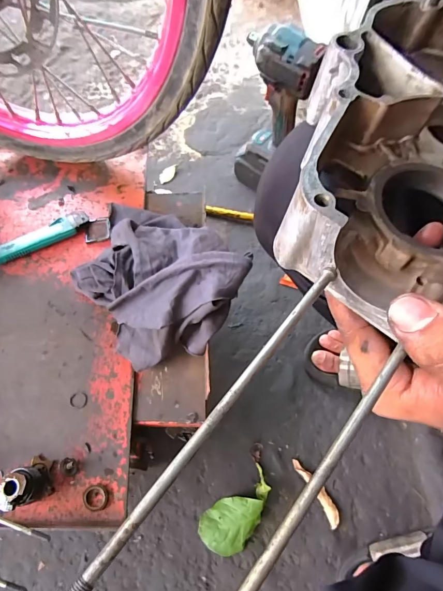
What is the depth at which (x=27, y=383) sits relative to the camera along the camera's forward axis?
1.228ft

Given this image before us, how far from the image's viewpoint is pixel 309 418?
55.6 centimetres

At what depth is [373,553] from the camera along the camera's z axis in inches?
16.97

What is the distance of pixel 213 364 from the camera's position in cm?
60.0

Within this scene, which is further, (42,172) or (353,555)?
(42,172)

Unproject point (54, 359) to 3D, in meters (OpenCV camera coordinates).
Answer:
(-0.214, 0.084, 0.396)

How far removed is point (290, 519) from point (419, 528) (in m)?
0.511

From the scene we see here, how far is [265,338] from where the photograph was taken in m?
0.626

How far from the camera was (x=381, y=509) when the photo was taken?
0.493 m

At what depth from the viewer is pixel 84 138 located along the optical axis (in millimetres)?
539

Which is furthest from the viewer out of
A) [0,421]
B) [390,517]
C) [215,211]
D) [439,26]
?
[215,211]

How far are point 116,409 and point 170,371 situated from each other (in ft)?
0.265

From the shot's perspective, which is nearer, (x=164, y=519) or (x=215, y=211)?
(x=164, y=519)

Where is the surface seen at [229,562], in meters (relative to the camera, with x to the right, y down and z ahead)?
(0.011, 0.389, 0.429)

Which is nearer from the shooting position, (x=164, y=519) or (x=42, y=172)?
(x=164, y=519)

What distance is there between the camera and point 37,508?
12.04 inches

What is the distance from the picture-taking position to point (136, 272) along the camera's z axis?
0.433 metres

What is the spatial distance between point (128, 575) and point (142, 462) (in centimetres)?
16.3

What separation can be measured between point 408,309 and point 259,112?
0.913m

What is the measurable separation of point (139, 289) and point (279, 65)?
0.431m

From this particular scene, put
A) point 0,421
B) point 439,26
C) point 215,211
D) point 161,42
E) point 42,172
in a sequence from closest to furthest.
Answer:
point 439,26, point 0,421, point 161,42, point 42,172, point 215,211

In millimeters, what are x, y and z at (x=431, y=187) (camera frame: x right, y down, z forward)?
(117, -56, 230)

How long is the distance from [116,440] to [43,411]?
0.095m
